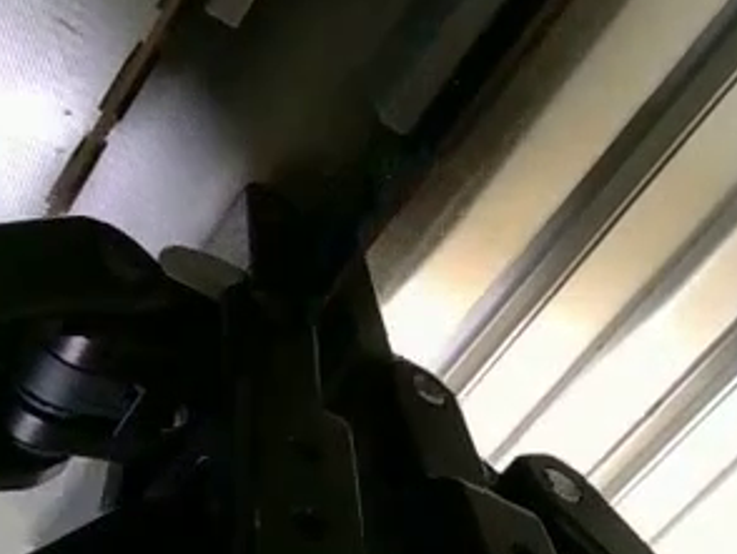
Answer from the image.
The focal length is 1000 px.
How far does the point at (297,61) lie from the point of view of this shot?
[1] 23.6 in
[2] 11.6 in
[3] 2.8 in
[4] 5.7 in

[4] 5.7 in

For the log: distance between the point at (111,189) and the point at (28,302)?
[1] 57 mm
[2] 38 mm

[1] 57 mm

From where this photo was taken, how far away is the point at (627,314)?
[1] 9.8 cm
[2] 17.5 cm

[2] 17.5 cm

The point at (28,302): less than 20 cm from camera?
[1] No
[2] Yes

[2] Yes

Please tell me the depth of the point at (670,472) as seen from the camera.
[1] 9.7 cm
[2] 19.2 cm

[2] 19.2 cm

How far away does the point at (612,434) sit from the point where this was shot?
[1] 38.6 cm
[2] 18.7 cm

[2] 18.7 cm

